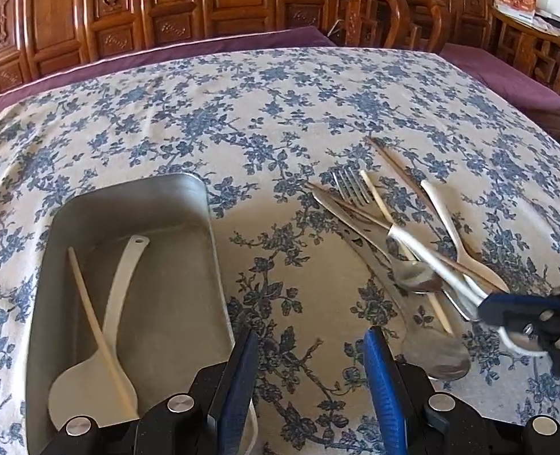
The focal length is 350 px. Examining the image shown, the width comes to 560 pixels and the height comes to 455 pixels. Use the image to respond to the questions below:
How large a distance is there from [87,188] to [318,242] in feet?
0.82

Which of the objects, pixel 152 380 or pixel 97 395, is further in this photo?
pixel 152 380

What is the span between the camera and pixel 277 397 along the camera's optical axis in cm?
19.1

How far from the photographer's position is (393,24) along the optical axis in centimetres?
73.7

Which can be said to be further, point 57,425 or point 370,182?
point 370,182

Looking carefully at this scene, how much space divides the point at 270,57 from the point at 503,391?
2.059 ft

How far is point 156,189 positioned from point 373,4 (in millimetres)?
895

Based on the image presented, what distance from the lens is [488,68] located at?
97.2 cm

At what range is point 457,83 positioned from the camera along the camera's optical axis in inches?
22.57

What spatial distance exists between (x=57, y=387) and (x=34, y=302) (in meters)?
0.05

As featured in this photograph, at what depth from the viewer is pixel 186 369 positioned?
0.667 ft

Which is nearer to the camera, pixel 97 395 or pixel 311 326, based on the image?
pixel 97 395

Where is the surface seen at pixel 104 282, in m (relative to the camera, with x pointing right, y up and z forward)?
(-0.138, -0.041, 0.248)

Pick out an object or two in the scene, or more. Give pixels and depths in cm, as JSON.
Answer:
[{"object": "flowered tablecloth", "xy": [175, 129], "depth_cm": 41.2}, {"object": "single pale chopstick", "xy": [107, 351], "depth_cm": 19.1}, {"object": "grey tray", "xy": [200, 214], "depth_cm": 27.7}]

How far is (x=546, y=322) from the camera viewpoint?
0.469 feet

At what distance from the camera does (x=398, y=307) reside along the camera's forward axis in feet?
0.77

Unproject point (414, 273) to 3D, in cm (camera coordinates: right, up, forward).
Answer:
(10.2, -3.4, 25.2)

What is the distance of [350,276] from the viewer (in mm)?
255
